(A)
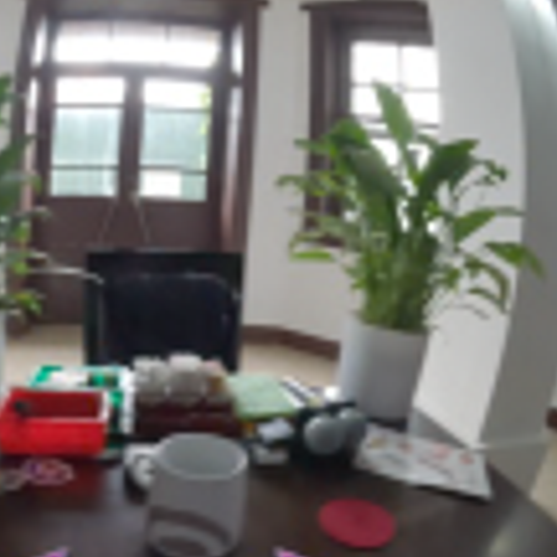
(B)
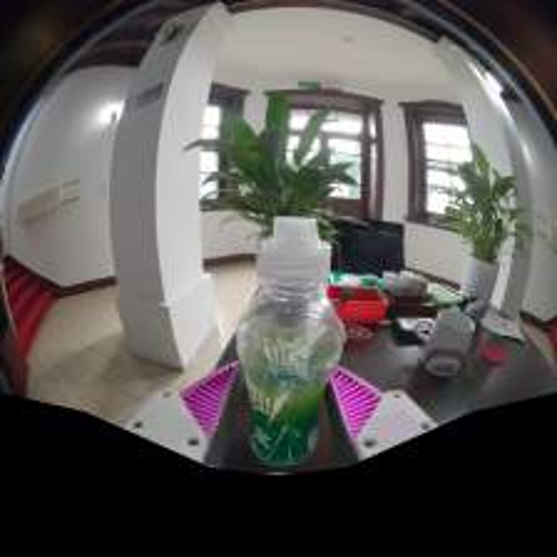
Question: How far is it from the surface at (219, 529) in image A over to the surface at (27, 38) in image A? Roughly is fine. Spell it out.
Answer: three hundred sixty-eight centimetres

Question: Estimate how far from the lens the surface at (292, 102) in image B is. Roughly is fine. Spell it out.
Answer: two hundred eighty centimetres

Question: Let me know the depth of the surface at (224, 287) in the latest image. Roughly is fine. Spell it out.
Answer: two hundred forty-three centimetres

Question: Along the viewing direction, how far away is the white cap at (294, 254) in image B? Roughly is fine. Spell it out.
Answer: eight centimetres

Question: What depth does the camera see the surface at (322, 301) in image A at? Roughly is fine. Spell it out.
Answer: three hundred sixty-one centimetres

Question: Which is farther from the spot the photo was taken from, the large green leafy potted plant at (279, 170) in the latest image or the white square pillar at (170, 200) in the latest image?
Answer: the white square pillar

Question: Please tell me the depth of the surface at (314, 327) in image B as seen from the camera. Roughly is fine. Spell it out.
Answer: nine centimetres

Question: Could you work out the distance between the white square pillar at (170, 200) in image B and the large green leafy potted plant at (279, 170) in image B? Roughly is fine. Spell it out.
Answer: eighty-three centimetres

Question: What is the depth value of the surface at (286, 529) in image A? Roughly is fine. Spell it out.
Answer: thirty-nine centimetres

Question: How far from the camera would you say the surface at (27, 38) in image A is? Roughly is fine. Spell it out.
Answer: two hundred seventy-four centimetres

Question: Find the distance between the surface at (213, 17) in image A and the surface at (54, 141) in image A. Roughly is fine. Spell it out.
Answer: one hundred seventy-three centimetres

